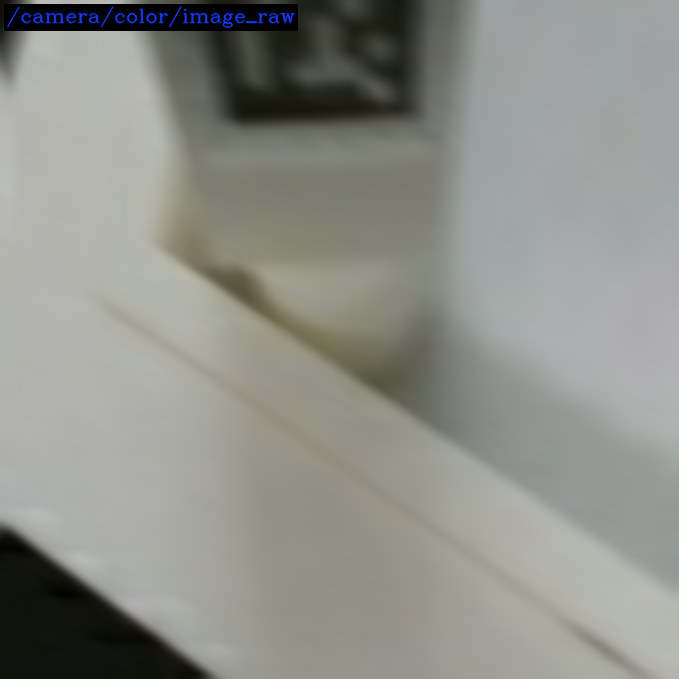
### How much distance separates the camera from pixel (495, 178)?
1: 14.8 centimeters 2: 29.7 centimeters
1

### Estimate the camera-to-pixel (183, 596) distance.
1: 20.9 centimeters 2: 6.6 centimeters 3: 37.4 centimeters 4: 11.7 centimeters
4

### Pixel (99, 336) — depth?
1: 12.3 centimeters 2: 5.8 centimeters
1

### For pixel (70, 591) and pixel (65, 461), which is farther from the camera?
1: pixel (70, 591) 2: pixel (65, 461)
1

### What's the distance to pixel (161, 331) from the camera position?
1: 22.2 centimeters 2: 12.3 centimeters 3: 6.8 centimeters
2

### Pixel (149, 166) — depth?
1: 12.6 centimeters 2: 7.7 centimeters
1

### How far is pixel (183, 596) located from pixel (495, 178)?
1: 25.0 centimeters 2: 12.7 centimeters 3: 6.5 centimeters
3

